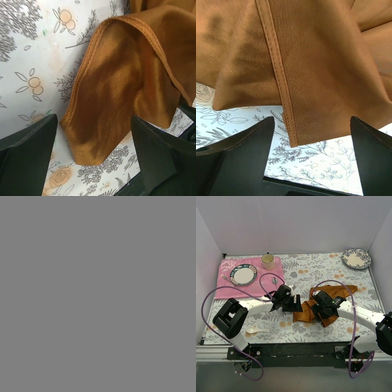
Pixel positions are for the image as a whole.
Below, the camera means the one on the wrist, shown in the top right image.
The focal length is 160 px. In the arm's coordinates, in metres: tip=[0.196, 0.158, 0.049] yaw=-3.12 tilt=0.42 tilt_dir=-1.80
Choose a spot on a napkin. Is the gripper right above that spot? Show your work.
Napkin: pixel (317, 61)
Spot straight below the gripper: (310, 113)
Gap right in the image ≈ 0.005 m
Gap up in the image ≈ 0.053 m
Image right, in the arm's axes = (cos(yaw), sin(yaw)) = (cos(-3.12), sin(-3.12)) = (-1.000, -0.022)
Image up, in the arm's axes = (-sin(yaw), cos(yaw)) = (0.022, -1.000)
Move = gap right × image right + gap up × image up = 0.005 × (-1.000, -0.022) + 0.053 × (0.022, -1.000) = (-0.004, -0.053) m
Goal = tip + move = (0.196, 0.158) + (-0.004, -0.053) = (0.192, 0.105) m
Length of the move = √((-0.004)² + (-0.053)²) = 0.053 m
Lined up (within 0.02 m)? 0.053 ≥ 0.02, so no
